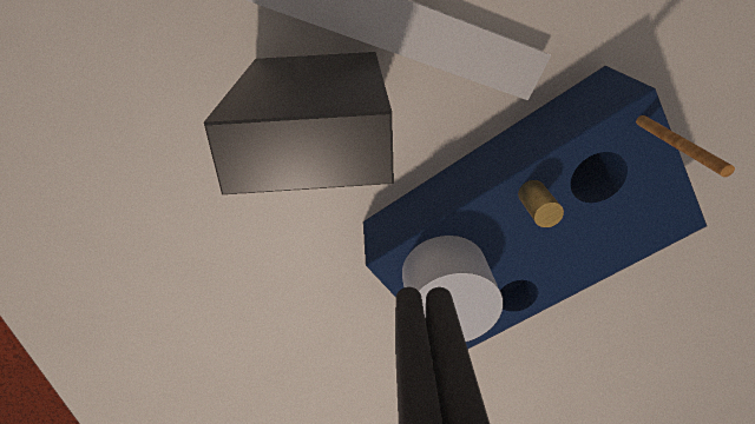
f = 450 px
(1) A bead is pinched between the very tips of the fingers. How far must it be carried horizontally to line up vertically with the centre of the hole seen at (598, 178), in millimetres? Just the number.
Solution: 96
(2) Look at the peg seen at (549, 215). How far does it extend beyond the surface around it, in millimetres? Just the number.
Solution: 21
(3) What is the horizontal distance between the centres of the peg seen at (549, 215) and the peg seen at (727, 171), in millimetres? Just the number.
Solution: 54
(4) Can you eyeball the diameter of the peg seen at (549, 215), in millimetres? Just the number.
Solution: 12
